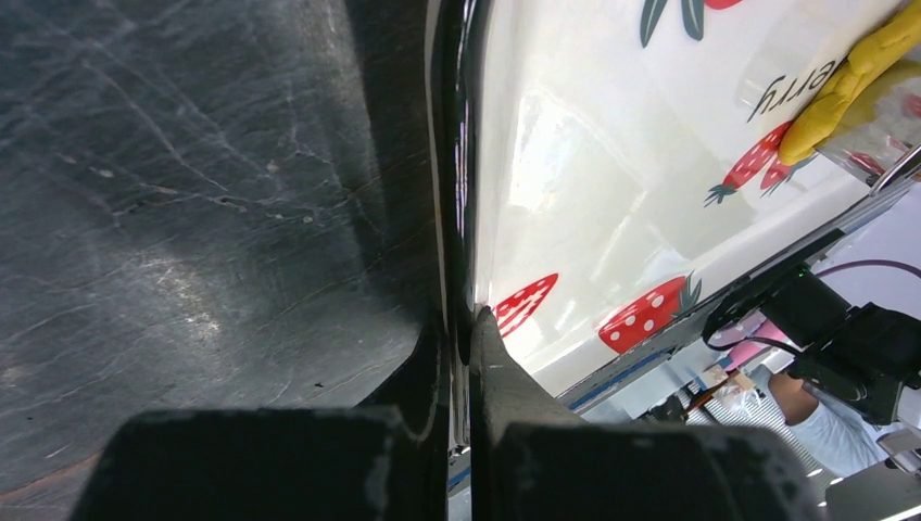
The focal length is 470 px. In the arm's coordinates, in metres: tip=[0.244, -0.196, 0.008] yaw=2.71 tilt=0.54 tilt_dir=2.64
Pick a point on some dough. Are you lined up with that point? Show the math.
Dough: at (858, 87)
Going straight down, the gripper lands at: (456, 312)
Offset right in the picture ≈ 0.175 m
Offset up in the picture ≈ 0.029 m
Picture right, in the arm's axes = (cos(yaw), sin(yaw)) = (cos(2.71), sin(2.71)) = (-0.908, 0.418)
Picture up, in the arm's axes = (-sin(yaw), cos(yaw)) = (-0.418, -0.908)
Move = offset right × picture right + offset up × picture up = 0.175 × (-0.908, 0.418) + 0.029 × (-0.418, -0.908) = (-0.171, 0.047) m
Goal = tip + move = (0.244, -0.196) + (-0.171, 0.047) = (0.073, -0.149) m
Distance to move = √((-0.171)² + 0.047²) = 0.177 m
Lined up (within 0.02 m)? 0.177 ≥ 0.02, so no
